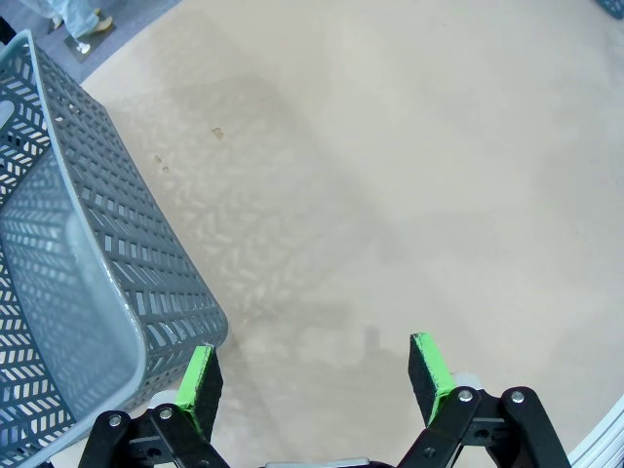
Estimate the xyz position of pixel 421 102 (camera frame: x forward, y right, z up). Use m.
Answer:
(0.261, 0.089, 0.107)

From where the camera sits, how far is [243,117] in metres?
0.28

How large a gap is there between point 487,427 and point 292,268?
7.26 inches

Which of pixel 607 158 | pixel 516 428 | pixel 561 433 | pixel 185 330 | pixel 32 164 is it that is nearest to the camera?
pixel 516 428

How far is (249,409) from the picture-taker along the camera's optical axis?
9.47 inches

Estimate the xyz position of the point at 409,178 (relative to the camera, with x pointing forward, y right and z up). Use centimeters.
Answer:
(25.3, 7.4, 4.2)

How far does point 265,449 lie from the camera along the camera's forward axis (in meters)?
0.23

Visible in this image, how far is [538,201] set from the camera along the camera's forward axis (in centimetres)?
23.6

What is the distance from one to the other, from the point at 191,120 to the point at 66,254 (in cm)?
17.5

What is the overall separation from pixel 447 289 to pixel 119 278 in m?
0.21

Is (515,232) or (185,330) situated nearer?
(185,330)

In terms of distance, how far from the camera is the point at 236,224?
10.41 inches

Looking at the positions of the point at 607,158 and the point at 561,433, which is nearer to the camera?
the point at 561,433

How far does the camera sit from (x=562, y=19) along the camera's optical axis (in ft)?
0.85

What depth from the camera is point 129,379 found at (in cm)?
25.3

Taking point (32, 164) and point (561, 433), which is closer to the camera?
point (561, 433)

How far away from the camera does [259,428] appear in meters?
0.24

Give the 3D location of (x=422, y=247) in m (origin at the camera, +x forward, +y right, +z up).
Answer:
(0.244, 0.080, -0.008)

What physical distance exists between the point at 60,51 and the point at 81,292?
2178mm

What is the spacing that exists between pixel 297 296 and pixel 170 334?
0.11 metres

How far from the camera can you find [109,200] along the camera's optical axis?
7.43 inches

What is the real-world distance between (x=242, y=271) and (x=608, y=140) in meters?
0.35

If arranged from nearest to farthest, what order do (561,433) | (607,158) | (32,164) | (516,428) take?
1. (516,428)
2. (561,433)
3. (607,158)
4. (32,164)
